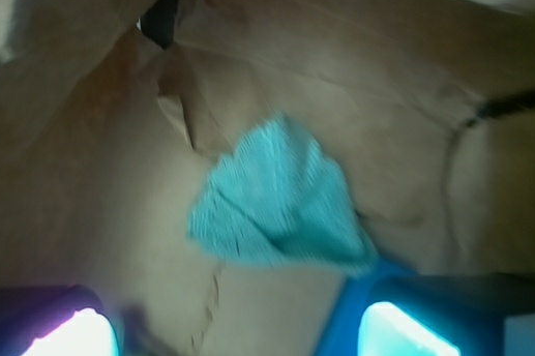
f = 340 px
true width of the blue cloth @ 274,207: 6.9cm
